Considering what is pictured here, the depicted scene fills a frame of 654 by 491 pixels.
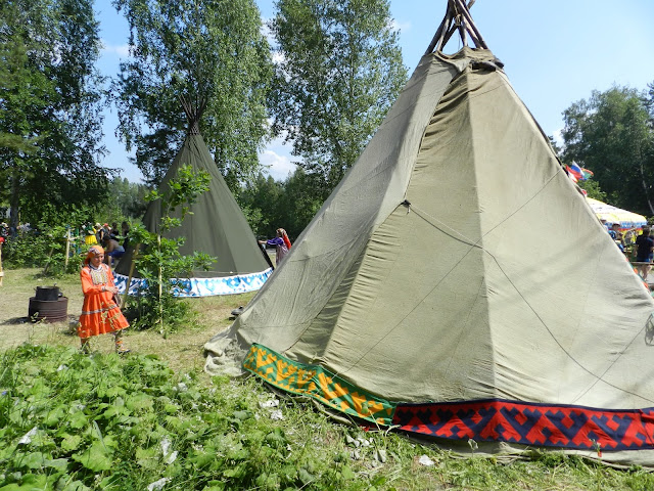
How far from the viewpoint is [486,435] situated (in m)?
2.82

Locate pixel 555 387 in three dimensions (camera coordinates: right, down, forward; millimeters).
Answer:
(1695, 1050, 3070)

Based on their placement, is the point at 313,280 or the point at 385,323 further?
the point at 313,280

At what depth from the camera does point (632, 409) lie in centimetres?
291

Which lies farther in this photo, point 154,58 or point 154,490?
point 154,58

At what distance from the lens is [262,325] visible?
4262mm

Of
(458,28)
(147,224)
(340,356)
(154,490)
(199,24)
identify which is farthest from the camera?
(199,24)

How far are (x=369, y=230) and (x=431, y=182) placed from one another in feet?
2.58

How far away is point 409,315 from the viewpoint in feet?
11.5

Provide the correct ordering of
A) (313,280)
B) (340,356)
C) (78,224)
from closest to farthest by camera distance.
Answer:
(340,356) → (313,280) → (78,224)

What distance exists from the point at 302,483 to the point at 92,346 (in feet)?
12.5

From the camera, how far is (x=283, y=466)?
7.30 feet

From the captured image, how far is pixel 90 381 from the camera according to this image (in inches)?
98.9

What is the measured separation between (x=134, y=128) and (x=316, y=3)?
9.73m

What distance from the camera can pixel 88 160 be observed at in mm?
16062

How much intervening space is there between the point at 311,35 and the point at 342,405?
19.0 meters

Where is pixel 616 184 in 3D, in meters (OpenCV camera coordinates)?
(22.97, -4.82, 32.81)

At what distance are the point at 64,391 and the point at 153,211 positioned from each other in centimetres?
668

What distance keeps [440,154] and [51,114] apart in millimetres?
16192

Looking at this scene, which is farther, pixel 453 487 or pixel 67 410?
pixel 453 487

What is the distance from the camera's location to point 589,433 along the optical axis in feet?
9.23

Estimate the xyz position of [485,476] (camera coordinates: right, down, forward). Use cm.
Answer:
(99, 144, 258)

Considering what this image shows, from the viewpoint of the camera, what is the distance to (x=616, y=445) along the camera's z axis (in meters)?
2.76
